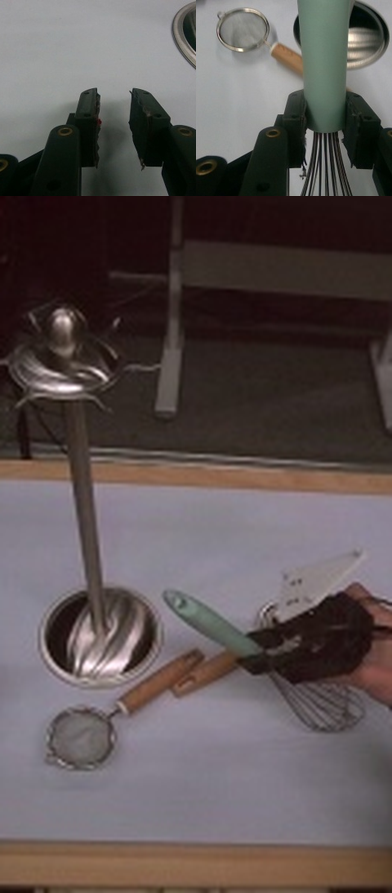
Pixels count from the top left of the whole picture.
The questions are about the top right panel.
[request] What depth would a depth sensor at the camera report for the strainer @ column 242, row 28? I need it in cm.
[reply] Approx. 28.0 cm
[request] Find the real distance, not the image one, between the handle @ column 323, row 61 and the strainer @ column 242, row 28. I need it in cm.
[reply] Approx. 23.7 cm
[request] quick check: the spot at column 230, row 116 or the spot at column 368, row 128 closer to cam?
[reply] The spot at column 368, row 128
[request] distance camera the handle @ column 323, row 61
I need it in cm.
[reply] Approx. 8.1 cm
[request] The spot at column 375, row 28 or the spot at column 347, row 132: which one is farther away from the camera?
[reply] The spot at column 375, row 28
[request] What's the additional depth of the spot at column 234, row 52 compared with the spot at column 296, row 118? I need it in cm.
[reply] Approx. 18.9 cm
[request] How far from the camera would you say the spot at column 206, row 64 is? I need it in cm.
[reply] Approx. 25.9 cm
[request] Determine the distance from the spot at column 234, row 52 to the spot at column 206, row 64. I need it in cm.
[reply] Approx. 4.2 cm
